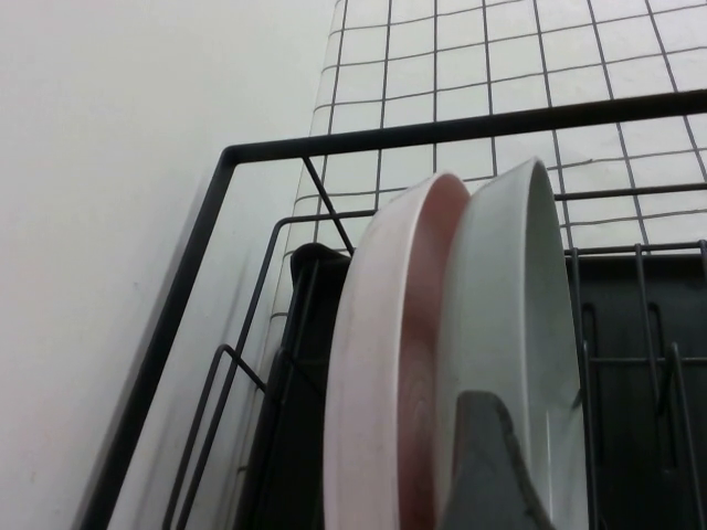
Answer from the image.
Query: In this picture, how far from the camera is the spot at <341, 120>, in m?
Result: 0.504 metres
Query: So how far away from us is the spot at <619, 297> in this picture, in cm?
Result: 36.2 centimetres
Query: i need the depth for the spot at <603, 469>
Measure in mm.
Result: 300 millimetres
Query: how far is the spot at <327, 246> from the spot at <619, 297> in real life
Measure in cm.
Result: 15.9 centimetres
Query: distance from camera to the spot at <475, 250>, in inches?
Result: 6.1 inches
